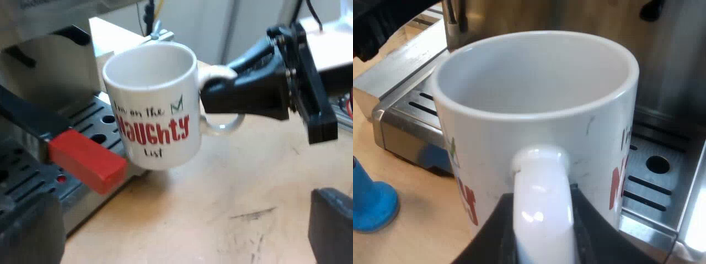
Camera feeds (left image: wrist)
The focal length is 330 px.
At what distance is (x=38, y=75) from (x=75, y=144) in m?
0.228

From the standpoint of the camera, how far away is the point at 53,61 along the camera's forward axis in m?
0.402

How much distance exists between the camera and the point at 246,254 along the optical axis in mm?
380

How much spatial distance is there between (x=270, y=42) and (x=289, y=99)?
6.1cm

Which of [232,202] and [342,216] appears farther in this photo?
[232,202]

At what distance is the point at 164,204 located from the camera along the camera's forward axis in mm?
422

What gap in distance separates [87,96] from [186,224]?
0.231 metres

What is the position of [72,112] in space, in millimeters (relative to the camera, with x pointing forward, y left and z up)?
(451, 146, 38)

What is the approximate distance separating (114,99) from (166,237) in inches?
7.32

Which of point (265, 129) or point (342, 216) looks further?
point (265, 129)

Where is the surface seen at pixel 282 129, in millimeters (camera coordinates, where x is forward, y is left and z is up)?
(573, -174, 19)

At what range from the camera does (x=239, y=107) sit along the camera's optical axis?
11.23 inches

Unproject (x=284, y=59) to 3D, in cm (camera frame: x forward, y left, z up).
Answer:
(27.3, -8.4, 6.6)

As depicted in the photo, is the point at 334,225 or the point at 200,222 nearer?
the point at 334,225

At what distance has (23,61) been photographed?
29.9 cm

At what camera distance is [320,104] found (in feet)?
0.747

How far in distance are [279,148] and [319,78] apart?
0.303 meters

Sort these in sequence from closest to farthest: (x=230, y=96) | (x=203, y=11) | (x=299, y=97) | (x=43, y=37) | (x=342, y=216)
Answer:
(x=342, y=216)
(x=299, y=97)
(x=230, y=96)
(x=43, y=37)
(x=203, y=11)

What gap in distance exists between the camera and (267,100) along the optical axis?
27.7 centimetres

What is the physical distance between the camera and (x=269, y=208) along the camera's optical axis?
43.6 centimetres

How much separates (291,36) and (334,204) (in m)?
0.206

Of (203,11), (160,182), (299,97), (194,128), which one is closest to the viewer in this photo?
(299,97)

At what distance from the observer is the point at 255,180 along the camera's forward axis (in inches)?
18.57
